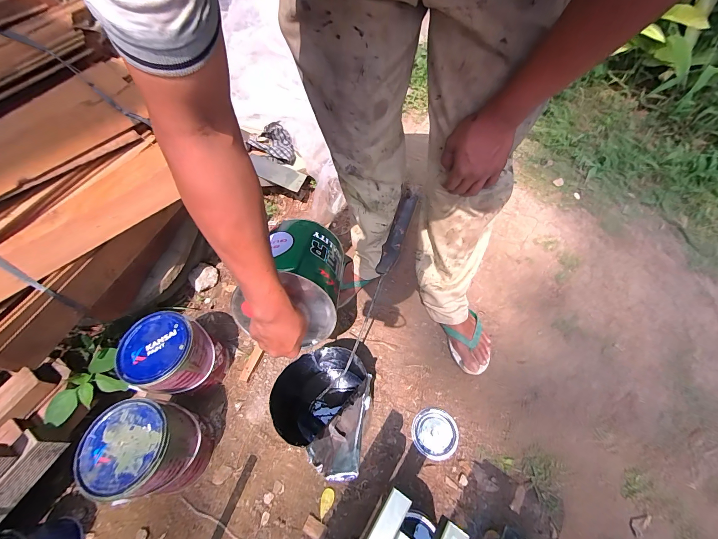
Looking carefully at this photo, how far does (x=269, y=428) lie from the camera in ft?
2.462

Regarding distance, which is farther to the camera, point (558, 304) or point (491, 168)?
point (558, 304)

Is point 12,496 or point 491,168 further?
point 12,496

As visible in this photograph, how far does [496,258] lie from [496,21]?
2.267 ft

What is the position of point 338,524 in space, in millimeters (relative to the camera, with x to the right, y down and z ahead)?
(-43, 537, 647)

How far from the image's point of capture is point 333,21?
1.454 ft

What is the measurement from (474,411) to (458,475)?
14.0 centimetres

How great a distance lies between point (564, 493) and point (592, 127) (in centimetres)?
123.4

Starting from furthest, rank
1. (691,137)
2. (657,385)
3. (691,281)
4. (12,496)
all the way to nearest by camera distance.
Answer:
(691,137) → (691,281) → (657,385) → (12,496)

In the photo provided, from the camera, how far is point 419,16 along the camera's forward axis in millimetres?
471

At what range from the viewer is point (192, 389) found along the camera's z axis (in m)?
0.724

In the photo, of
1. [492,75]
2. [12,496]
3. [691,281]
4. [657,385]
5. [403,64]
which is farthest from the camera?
[691,281]

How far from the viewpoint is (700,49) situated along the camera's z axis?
109.3 centimetres

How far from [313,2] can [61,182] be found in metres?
0.617

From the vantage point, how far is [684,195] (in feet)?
3.242

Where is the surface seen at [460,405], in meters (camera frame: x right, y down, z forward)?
(0.247, 0.330, 0.745)

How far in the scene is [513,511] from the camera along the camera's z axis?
64.0cm

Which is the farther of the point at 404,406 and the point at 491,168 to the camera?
the point at 404,406

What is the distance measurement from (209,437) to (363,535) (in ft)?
1.345

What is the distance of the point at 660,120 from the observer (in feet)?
3.774

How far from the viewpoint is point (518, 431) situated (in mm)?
710

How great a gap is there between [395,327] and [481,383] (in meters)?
0.255

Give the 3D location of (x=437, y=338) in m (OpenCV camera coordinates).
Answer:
(0.216, 0.192, 0.845)
